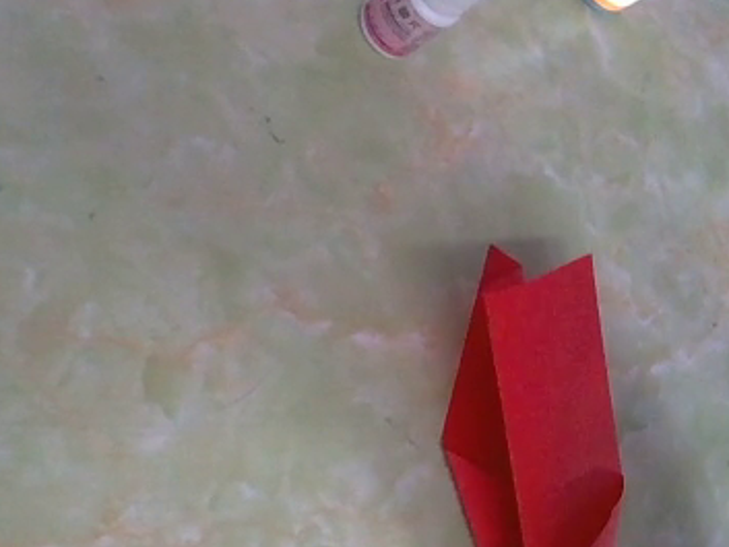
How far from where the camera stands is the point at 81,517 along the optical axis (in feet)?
0.734

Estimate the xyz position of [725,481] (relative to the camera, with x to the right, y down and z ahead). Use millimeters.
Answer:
(182, 106, 421)

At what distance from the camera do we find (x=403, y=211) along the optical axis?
32.9cm

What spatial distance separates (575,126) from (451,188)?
0.328 feet

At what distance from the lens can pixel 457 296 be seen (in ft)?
1.102

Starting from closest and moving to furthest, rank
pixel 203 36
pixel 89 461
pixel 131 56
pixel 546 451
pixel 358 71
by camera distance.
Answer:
pixel 89 461
pixel 131 56
pixel 203 36
pixel 546 451
pixel 358 71

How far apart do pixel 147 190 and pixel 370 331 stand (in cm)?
9.8

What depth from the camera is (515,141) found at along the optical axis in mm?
383

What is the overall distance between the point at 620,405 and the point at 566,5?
20.8 centimetres

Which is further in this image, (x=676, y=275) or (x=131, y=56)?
(x=676, y=275)

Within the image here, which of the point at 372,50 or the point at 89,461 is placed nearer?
the point at 89,461

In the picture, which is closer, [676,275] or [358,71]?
[358,71]

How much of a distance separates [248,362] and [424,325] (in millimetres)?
81

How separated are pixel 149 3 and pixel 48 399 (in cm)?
14.2

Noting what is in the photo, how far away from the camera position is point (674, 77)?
485mm

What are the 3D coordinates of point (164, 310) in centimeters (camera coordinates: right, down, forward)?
(-6.4, 1.2, 25.5)

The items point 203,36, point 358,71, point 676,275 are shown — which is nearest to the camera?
point 203,36

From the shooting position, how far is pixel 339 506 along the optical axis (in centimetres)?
27.8

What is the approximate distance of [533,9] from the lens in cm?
41.7

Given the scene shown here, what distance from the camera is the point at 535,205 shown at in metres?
0.381

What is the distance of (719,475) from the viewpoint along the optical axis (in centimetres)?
41.8

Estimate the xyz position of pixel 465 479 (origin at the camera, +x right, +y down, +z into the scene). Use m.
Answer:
(0.038, 0.079, 0.310)

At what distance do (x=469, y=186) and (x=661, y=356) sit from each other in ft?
0.457
